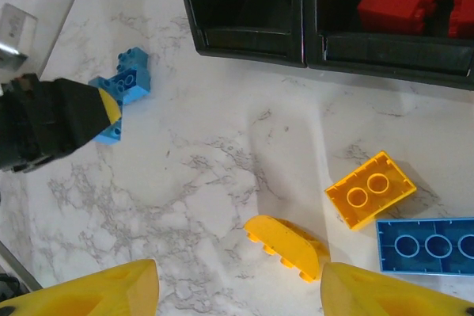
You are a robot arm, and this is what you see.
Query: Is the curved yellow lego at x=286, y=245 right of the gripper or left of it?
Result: Right.
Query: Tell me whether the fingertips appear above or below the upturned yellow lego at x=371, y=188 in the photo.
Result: Below.
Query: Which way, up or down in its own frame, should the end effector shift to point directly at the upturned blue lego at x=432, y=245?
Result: Down.
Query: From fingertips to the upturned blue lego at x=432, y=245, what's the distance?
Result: Roughly 0.143 metres.
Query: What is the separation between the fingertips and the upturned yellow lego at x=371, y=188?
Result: Roughly 0.142 metres.
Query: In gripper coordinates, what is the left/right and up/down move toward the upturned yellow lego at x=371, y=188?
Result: Right: 0.086 metres, down: 0.032 metres.
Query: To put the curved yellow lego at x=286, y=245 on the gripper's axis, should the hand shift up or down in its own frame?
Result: Down.
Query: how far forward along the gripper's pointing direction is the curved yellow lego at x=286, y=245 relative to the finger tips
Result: Roughly 0.098 metres.
